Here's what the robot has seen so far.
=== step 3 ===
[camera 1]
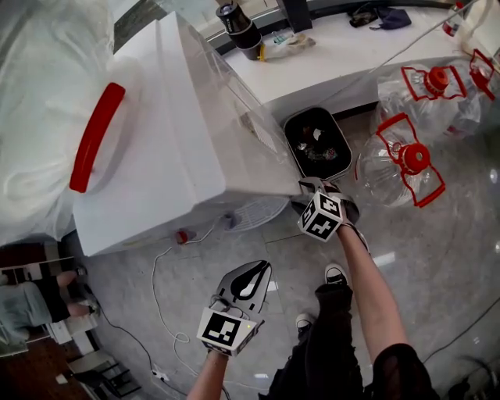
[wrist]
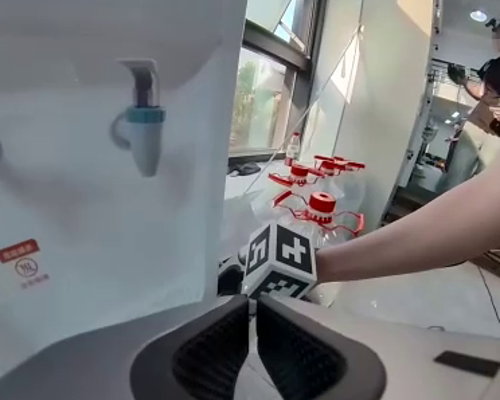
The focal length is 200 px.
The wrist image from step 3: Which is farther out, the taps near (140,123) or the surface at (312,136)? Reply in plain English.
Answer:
It would be the surface at (312,136).
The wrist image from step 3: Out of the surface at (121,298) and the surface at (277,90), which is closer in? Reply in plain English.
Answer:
Going with the surface at (121,298).
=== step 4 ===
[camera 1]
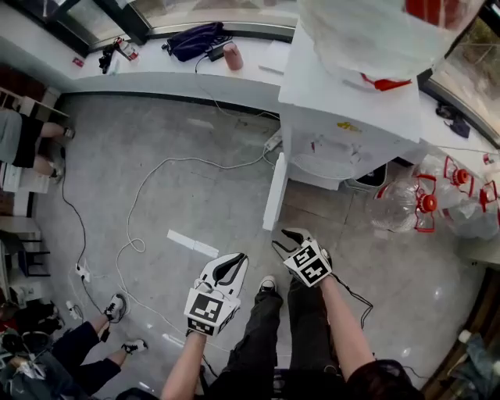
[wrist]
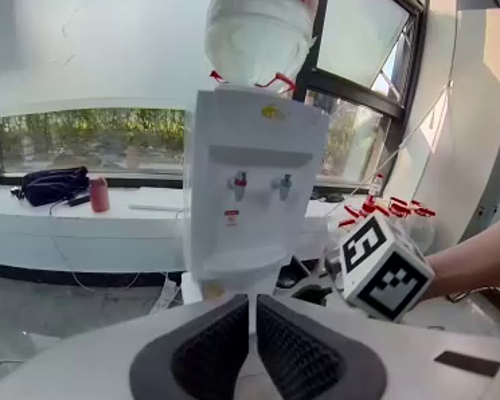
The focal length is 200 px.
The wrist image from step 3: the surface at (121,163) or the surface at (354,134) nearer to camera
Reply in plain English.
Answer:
I'd say the surface at (121,163).
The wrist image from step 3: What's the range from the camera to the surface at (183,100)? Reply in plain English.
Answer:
Looks like 14.9 centimetres.
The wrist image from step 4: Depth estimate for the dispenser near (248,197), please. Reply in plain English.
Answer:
Depth: 46.9 centimetres.
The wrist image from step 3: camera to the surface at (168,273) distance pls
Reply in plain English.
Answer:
The camera is 22.5 centimetres from the surface at (168,273).
